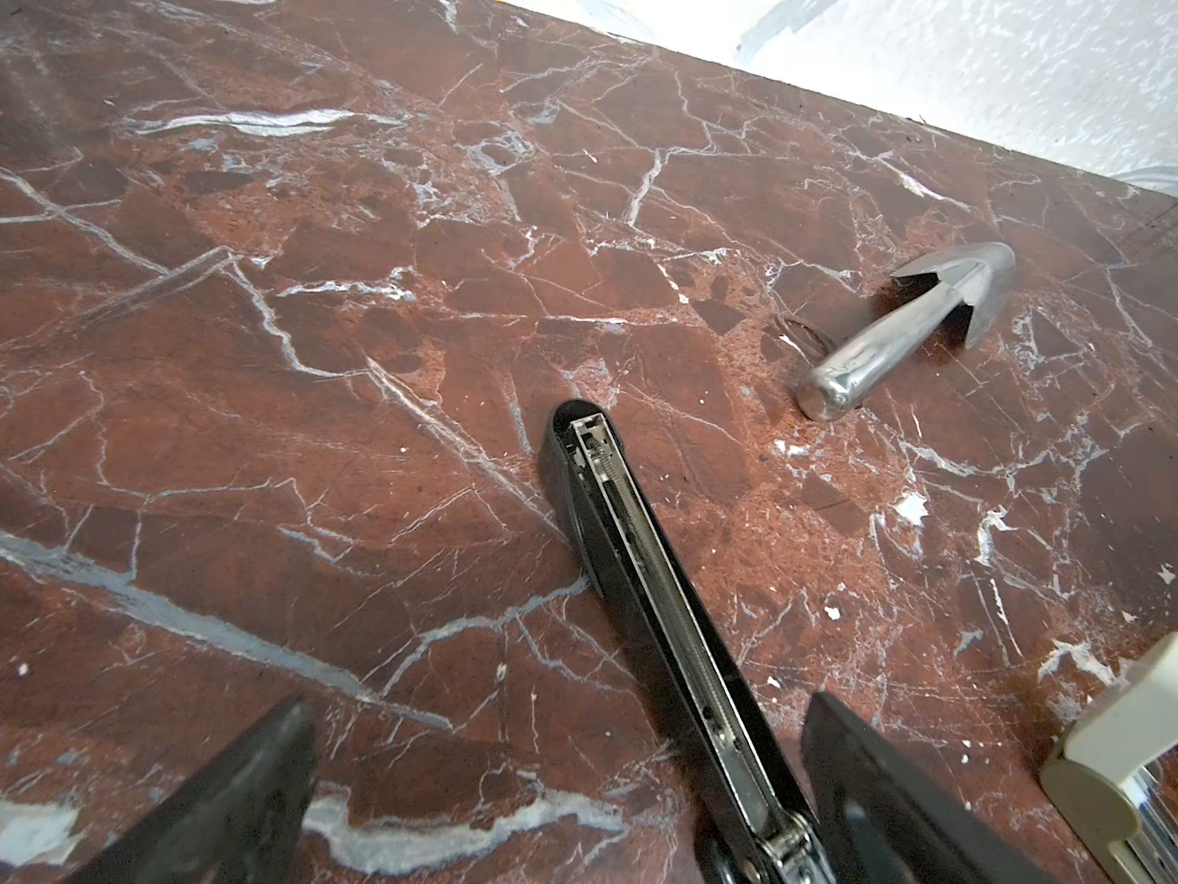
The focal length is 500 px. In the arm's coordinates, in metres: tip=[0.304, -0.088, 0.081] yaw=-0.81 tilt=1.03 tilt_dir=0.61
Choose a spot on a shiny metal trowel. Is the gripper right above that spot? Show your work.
Shiny metal trowel: at (975, 268)
Spot straight below the gripper: (497, 742)
Error right in the picture ≈ 0.279 m
Error up in the picture ≈ 0.235 m
Picture right, in the arm's axes = (cos(yaw), sin(yaw)) = (cos(-0.81), sin(-0.81)) = (0.689, -0.724)
Picture up, in the arm's axes = (-sin(yaw), cos(yaw)) = (0.724, 0.689)
Move = error right * picture right + error up * picture up = 0.279 * (0.689, -0.724) + 0.235 * (0.724, 0.689) = (0.362, -0.040) m
Target = tip + move = (0.304, -0.088) + (0.362, -0.040) = (0.666, -0.128) m
Length of the move = sqrt(0.362^2 + (-0.040)^2) = 0.364 m
Lined up (within 0.02 m)? 0.364 >= 0.02, so no
